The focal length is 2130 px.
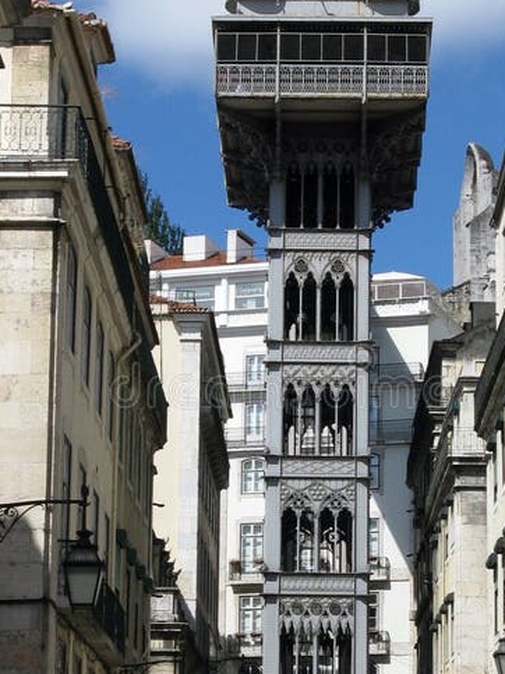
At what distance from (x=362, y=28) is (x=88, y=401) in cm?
4146

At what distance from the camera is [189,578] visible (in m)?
70.3

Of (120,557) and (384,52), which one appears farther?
(384,52)

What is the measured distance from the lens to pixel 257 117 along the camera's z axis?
7741cm

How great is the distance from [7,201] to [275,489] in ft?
142

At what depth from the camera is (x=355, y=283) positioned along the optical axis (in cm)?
7693

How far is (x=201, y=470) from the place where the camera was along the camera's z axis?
75342 millimetres

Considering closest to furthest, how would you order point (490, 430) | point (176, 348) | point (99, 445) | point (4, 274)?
point (4, 274), point (99, 445), point (490, 430), point (176, 348)

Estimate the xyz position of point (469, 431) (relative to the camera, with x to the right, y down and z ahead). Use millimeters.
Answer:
(6045, 2643, 59119)

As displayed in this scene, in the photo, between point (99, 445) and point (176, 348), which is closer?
point (99, 445)

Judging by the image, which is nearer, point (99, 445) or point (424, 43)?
point (99, 445)

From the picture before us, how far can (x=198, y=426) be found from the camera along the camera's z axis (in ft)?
243

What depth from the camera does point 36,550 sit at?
31.3m

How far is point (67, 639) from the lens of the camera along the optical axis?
34.2m

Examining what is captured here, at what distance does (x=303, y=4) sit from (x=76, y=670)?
4585 centimetres

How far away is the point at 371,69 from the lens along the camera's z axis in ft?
252

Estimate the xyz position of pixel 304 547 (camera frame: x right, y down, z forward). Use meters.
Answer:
(1.84, 7.43, 74.86)

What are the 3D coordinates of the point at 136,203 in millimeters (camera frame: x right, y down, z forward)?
(-2696, -3099, 49335)

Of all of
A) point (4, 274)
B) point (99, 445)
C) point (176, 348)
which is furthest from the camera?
point (176, 348)

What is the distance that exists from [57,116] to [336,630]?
43.6m

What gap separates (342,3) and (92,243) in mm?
43390

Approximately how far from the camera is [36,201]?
3235 centimetres

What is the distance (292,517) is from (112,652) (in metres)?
35.3
